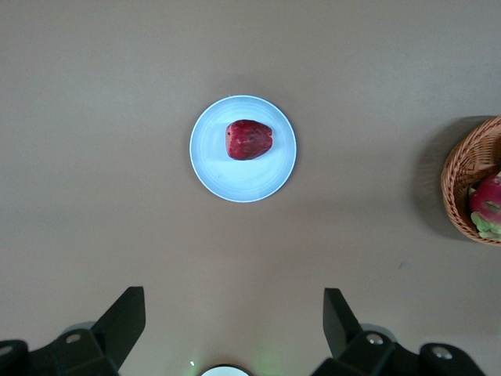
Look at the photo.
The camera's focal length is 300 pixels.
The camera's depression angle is 78 deg.
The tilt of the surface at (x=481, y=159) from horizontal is 9 deg.
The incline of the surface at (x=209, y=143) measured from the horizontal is 13 deg.
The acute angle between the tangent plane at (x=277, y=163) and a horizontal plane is 16 deg.
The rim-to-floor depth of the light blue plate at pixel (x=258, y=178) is 0.6 in.
